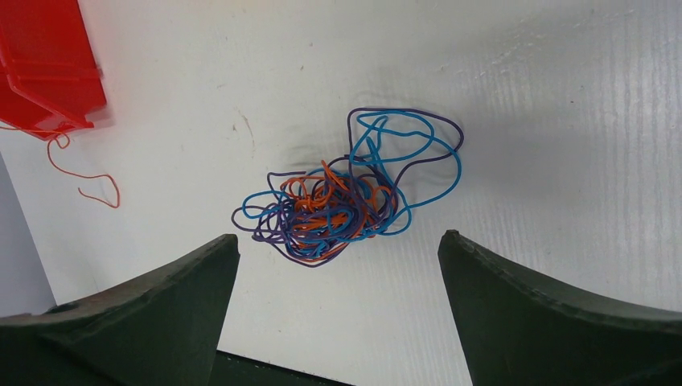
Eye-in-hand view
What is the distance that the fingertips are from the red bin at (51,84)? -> Distance is 36.5cm.
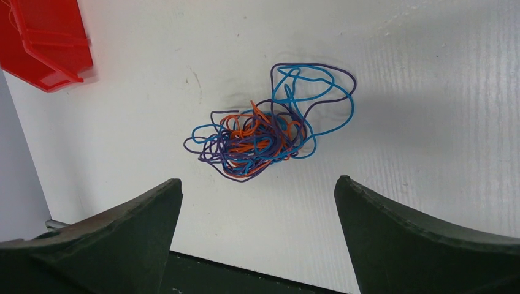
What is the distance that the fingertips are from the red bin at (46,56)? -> Distance is 37.0cm.
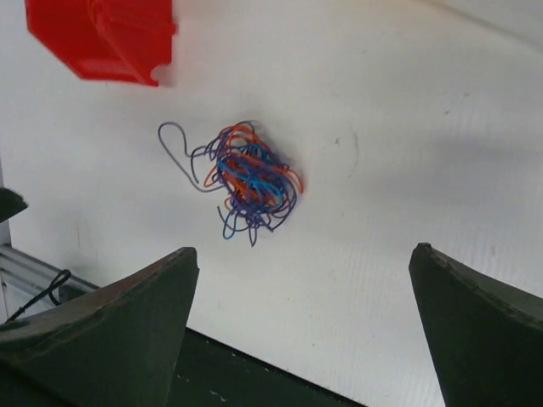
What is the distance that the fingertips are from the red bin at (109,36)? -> Distance is 27.3cm.
